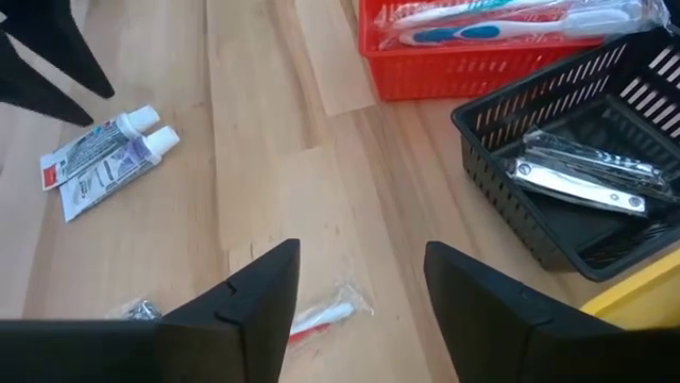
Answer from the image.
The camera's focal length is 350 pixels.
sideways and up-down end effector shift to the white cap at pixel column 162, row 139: left by 15cm and up by 0cm
